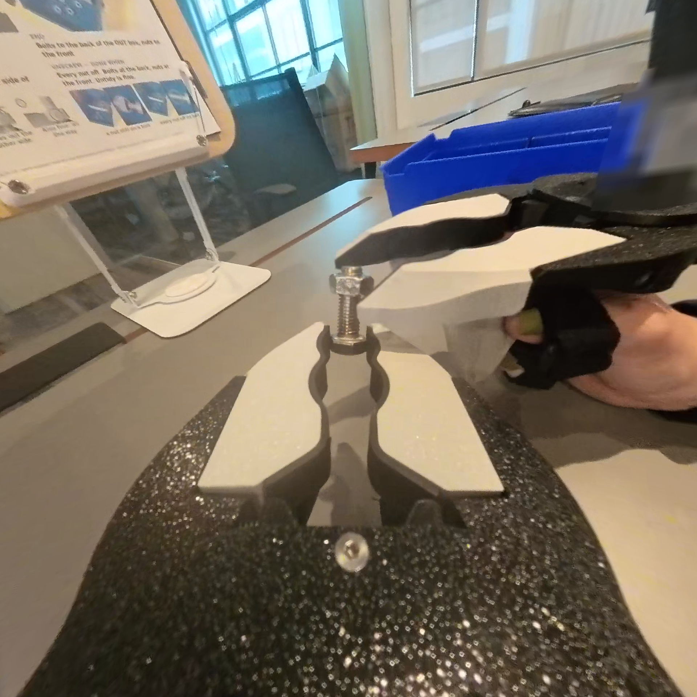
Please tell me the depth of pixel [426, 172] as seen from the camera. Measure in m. That's 0.319 m.
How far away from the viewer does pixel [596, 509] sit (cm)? About 13.9 cm from the camera.
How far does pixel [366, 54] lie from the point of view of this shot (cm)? 335.4 cm from the camera.
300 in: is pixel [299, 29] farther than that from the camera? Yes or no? No
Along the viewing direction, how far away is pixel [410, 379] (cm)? I'd say 9.4 cm.
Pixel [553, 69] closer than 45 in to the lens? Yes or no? No
